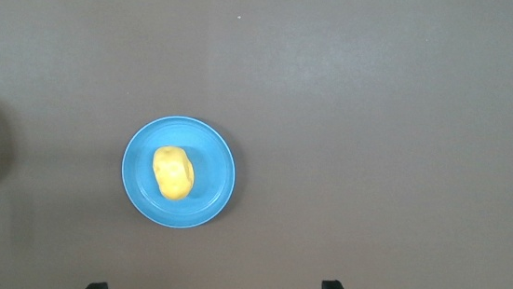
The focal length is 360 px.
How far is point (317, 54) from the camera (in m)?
0.608
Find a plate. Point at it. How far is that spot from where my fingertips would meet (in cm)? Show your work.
Where the fingertips would meet: pixel (215, 287), depth ≈ 16.4 cm
Plate: pixel (207, 149), depth ≈ 63.3 cm
Forward = object depth − fingertip depth = 63.3 − 16.4 = 46.9 cm
Right of the fingertips ≈ -4.6 cm
Down from the fingertips ≈ -7.1 cm
Total distance = √(forward² + right² + down²) = √(46.9² + (-4.6)² + (-7.1)²) = 47.7 cm
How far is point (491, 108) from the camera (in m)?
0.608
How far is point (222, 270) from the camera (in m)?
0.674
